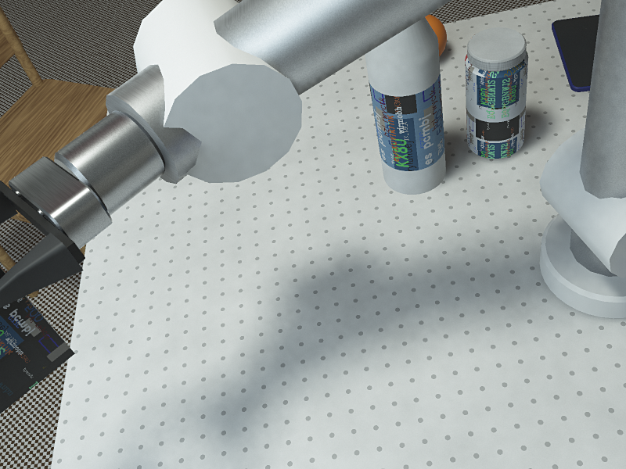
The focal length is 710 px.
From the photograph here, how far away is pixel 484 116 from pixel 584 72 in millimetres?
205

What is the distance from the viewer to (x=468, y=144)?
86.8 cm

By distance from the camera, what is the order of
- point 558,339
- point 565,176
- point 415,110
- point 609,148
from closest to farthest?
point 609,148 < point 565,176 < point 558,339 < point 415,110

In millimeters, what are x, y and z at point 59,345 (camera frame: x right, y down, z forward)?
(-171, 75, 477)

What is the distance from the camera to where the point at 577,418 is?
2.081ft

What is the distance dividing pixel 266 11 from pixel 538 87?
1.857ft

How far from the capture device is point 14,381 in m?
0.465

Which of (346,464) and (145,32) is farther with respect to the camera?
(346,464)

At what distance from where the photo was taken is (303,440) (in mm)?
669

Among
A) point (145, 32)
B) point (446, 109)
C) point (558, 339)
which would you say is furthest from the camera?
point (446, 109)

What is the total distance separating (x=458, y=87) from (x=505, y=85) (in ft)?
0.626

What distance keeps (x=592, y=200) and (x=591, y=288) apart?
0.102 meters

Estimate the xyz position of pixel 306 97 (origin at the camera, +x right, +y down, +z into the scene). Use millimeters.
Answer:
(-9, -194, 999)

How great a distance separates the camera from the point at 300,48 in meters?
0.462

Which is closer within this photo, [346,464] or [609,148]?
[609,148]

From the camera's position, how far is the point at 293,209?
864mm

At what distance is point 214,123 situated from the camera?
1.576 feet

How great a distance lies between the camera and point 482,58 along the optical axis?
75.2cm

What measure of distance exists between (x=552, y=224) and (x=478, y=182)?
0.415 ft

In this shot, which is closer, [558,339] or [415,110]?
[558,339]

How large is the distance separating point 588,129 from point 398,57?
20.3 centimetres

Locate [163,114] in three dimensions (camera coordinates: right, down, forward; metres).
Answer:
(-0.099, -0.079, 0.468)

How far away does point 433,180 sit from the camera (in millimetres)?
834
